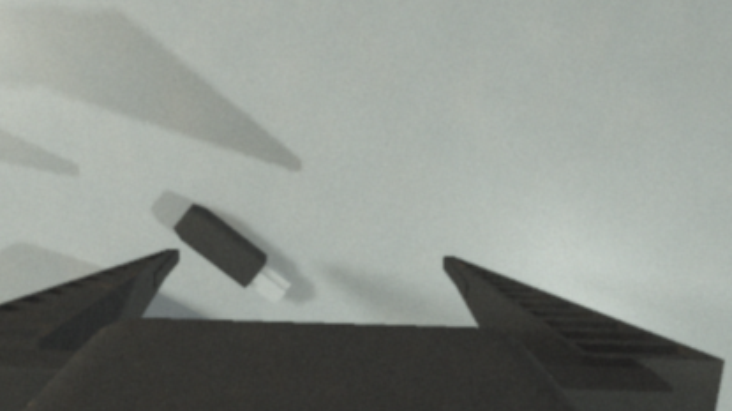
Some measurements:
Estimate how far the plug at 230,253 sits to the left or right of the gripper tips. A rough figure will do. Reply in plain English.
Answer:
3cm to the left, roughly.
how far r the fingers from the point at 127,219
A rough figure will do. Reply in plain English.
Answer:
It's 9cm.
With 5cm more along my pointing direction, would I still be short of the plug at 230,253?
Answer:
No
